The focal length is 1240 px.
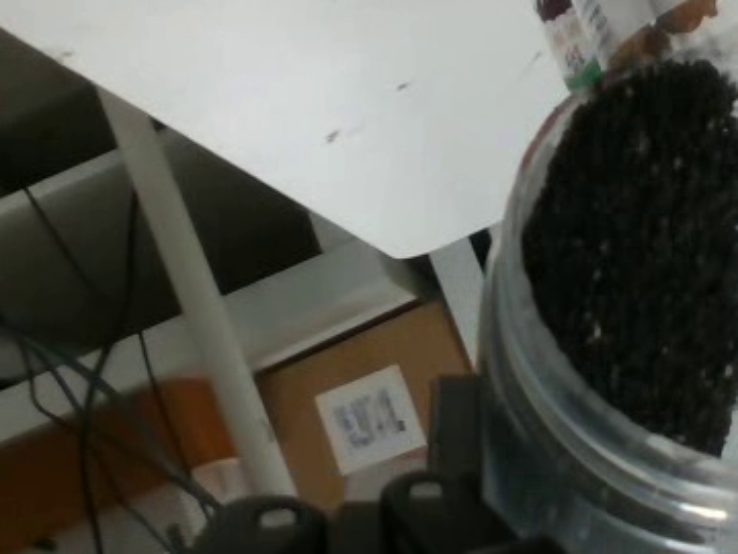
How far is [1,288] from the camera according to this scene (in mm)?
1490

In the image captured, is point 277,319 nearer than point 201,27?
No

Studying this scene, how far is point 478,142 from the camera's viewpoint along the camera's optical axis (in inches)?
26.51

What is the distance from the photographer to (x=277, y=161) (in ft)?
1.944

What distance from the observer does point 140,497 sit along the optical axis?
4.108ft

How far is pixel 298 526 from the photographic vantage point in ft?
0.448

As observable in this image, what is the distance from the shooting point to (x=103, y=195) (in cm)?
135.9

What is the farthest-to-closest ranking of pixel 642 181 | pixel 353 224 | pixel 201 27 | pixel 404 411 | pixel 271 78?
1. pixel 404 411
2. pixel 353 224
3. pixel 271 78
4. pixel 201 27
5. pixel 642 181

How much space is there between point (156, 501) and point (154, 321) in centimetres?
21.0

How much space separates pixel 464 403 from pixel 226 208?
1295 mm

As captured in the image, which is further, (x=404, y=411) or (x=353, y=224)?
(x=404, y=411)

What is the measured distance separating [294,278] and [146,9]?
84.3 cm

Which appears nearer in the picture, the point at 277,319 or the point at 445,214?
the point at 445,214

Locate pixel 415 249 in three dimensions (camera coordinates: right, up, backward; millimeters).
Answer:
(31, 19, -832)

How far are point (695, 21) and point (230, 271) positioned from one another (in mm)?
1249

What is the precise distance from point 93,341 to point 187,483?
0.270 meters

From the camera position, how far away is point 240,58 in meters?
0.479

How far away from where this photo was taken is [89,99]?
159.6cm

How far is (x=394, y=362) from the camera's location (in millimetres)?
1383

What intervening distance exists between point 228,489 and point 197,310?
0.586ft

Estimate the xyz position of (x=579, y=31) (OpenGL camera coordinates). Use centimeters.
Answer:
(7.6, 8.9, -44.3)

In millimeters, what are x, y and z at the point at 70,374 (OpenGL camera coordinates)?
(-301, -99, -1297)

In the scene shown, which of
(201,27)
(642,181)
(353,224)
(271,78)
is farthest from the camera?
(353,224)
